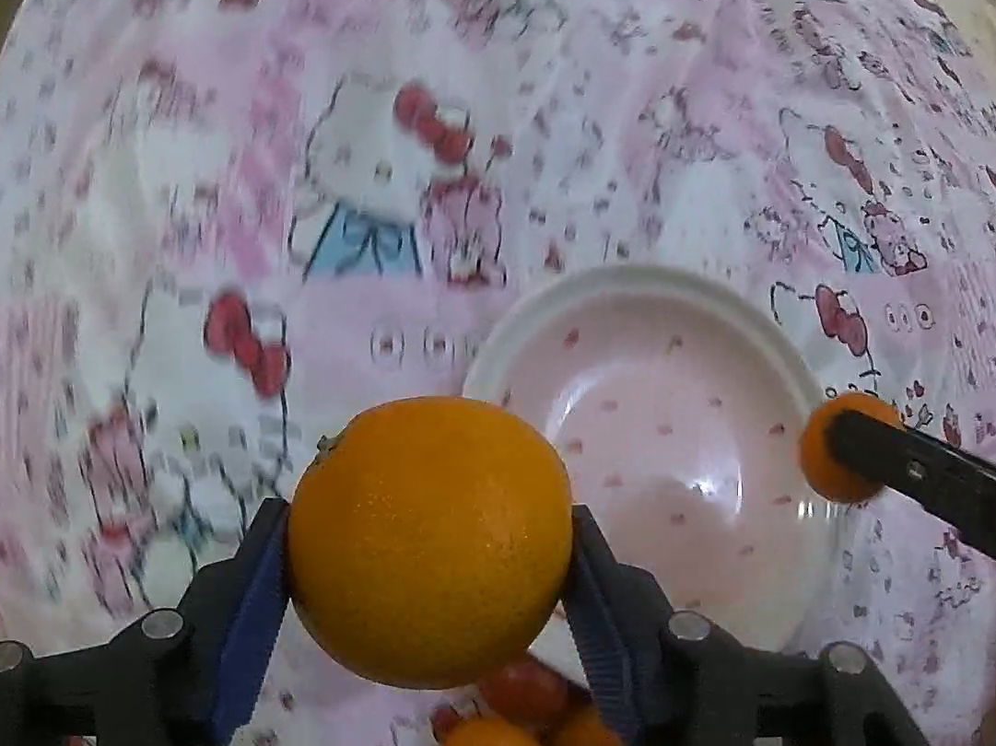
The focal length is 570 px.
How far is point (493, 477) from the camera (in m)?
0.099
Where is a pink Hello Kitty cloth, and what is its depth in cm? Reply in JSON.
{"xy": [361, 69], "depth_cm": 29.6}
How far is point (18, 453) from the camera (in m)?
0.228
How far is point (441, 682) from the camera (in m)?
0.096
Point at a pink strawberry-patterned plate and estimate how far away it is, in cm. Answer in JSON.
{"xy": [673, 402], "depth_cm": 26.0}
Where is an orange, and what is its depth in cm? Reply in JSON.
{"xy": [432, 522], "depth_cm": 9.3}
